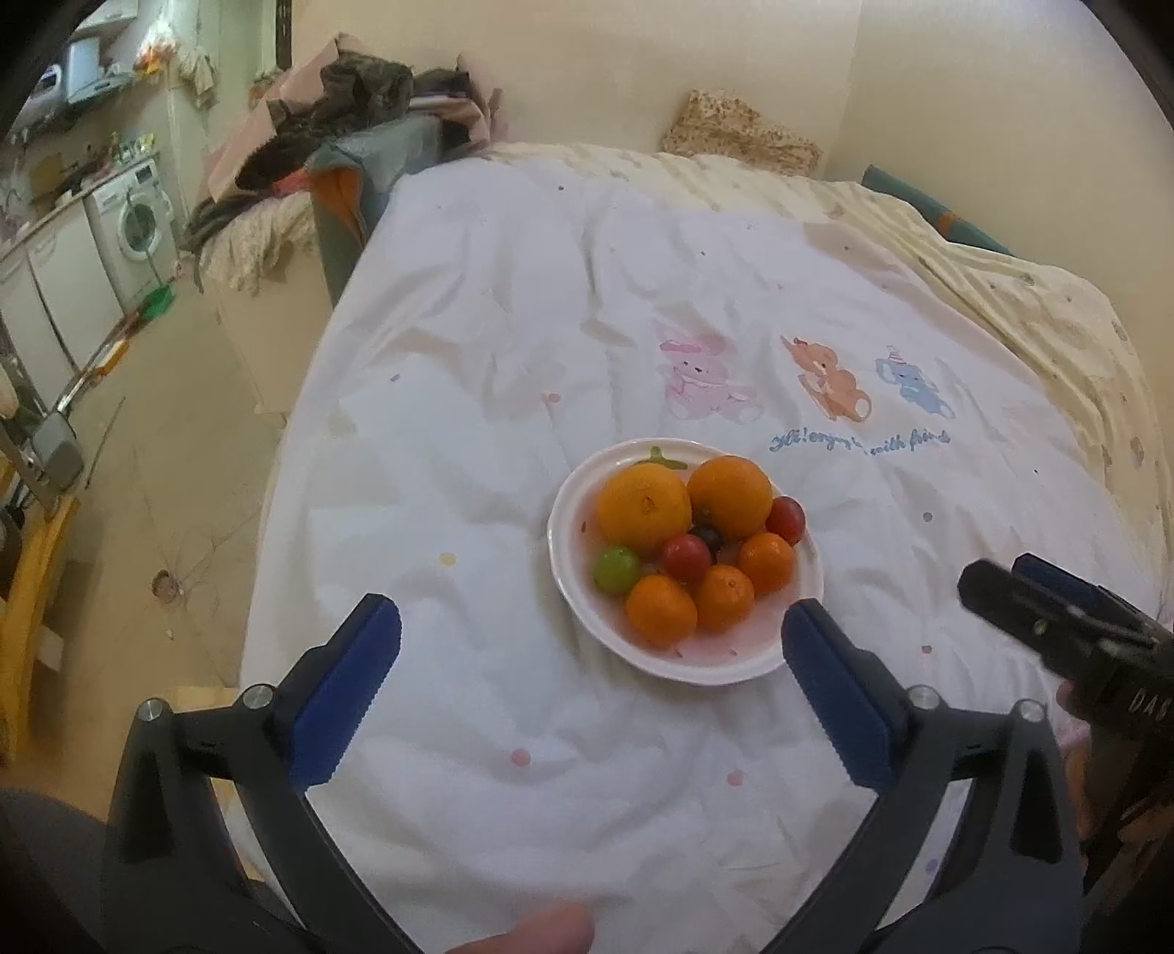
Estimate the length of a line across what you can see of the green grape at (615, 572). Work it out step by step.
Physical span ≈ 3.1 cm
Edges: (604, 593), (628, 550)
Span in pixels = √((628 − 604)² + (593 − 550)²) = 49 px
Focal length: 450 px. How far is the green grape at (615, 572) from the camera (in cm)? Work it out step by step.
Depth = focal length × physical span ÷ span in pixels = 450 × 3.1 ÷ 49 = 28.5 cm
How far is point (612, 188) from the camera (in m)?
0.731
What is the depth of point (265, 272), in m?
0.568
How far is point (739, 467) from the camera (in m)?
0.303
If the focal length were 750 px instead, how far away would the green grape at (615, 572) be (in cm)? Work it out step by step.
Depth = focal length × physical span ÷ span in pixels = 750 × 3.1 ÷ 49 = 47.4 cm
